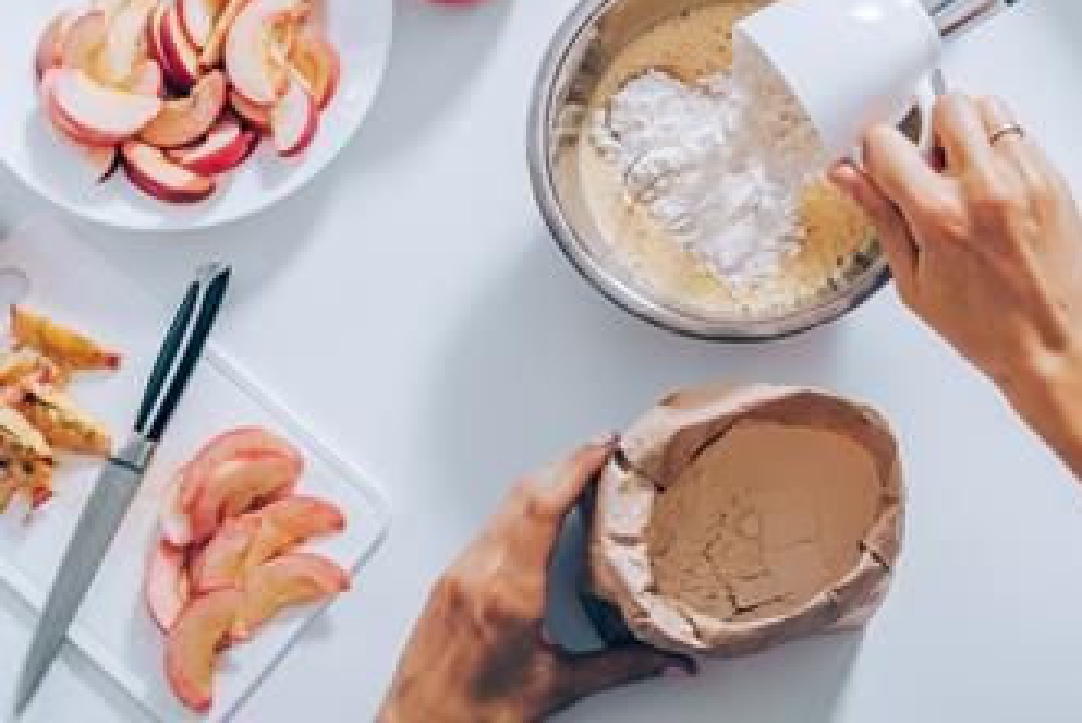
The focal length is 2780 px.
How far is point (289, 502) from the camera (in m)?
1.412
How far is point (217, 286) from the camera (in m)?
1.412
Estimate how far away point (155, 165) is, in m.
1.392
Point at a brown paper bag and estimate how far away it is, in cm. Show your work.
Pixel: (750, 525)
Endpoints: (586, 567), (900, 472)
Apparent size = √((900 − 586)² + (567 − 472)²) = 328 px
Actual size ≈ 16.1 cm
Distance from the camera = focal length × actual size / apparent size = 2780 × 16.1 / 328 = 136.5 cm
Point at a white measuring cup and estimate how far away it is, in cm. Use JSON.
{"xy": [877, 44], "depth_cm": 128.1}
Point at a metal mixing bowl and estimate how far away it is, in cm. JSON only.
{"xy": [583, 73], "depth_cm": 138.6}
